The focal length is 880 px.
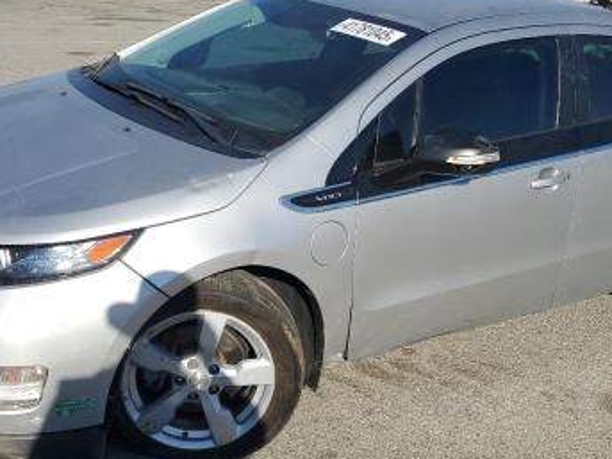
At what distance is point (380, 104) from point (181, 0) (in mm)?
26013

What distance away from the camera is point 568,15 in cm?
398

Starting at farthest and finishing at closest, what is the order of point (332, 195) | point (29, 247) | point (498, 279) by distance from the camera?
1. point (498, 279)
2. point (332, 195)
3. point (29, 247)

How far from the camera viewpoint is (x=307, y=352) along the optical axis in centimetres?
324

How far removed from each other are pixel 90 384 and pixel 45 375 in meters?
0.14

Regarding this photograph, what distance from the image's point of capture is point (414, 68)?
337 centimetres

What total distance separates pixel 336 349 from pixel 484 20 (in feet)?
4.95

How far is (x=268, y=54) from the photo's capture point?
3798 millimetres

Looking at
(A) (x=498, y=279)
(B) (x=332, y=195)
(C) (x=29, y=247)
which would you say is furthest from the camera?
(A) (x=498, y=279)

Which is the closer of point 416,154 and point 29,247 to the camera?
point 29,247

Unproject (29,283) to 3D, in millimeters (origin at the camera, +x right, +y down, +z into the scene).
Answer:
(-824, 160, 2604)

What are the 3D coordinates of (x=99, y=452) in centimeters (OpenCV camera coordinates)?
(-67, 72, 280)

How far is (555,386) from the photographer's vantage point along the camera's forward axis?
3.84m

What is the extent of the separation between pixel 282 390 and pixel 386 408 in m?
0.61

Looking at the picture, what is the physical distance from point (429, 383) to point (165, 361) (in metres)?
1.33

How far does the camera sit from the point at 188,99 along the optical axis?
355 centimetres

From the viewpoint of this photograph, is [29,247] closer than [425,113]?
Yes

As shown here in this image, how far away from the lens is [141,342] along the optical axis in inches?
111

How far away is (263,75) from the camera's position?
12.0 ft

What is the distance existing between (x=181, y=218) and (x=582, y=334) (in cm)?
246

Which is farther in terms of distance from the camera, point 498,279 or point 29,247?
point 498,279

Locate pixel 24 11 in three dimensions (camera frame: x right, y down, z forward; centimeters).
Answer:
(-629, -485, 1957)

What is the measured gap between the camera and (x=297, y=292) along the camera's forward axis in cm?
316
